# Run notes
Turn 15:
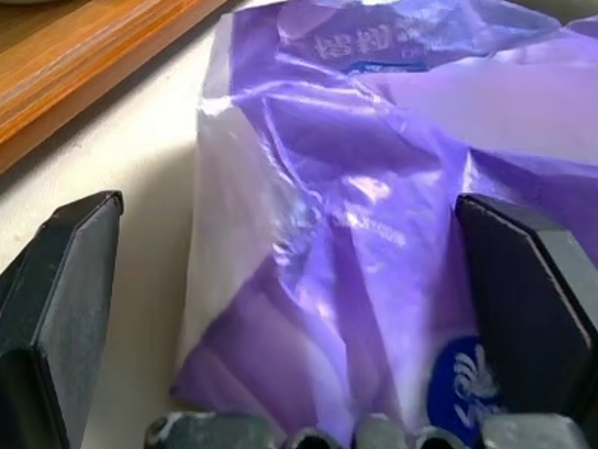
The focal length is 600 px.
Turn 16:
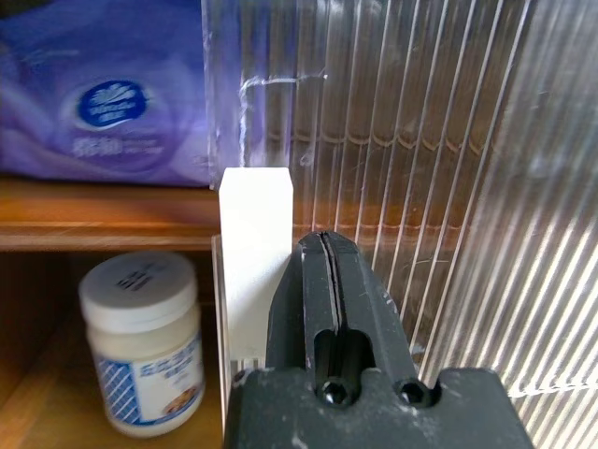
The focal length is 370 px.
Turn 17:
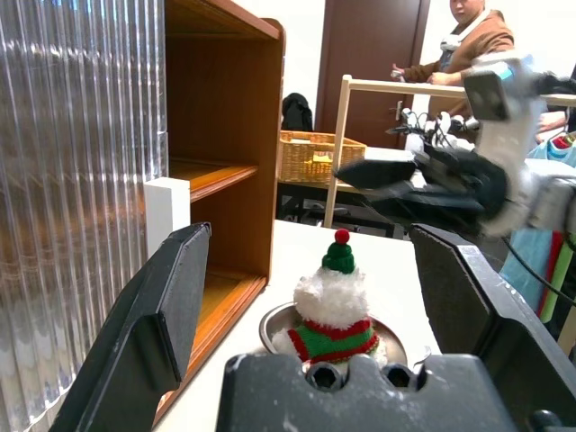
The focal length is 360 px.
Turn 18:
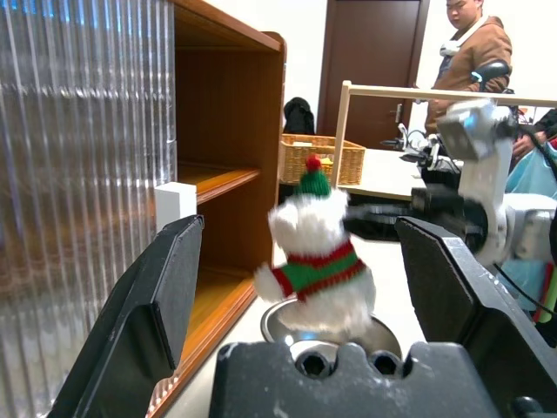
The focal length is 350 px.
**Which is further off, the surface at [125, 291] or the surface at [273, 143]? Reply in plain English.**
I think the surface at [273, 143].

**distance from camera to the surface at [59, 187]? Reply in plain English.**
That's 180 mm.

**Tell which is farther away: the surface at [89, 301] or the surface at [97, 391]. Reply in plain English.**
The surface at [89, 301] is farther.

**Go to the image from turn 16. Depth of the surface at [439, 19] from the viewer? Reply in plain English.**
It's about 123 mm away.

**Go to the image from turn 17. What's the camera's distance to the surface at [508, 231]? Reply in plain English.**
Roughly 287 mm from the viewpoint.

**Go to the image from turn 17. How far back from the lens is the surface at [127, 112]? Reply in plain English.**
About 215 mm from the camera.

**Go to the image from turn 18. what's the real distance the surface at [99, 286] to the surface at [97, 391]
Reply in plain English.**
Straight line: 176 mm.

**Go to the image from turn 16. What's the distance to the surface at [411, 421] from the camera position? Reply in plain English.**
It's 55 mm away.

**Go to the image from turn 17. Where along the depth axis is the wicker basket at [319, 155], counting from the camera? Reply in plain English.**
The wicker basket at [319, 155] sits about 1083 mm away.

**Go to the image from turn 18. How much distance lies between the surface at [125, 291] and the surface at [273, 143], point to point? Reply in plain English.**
About 419 mm apart.

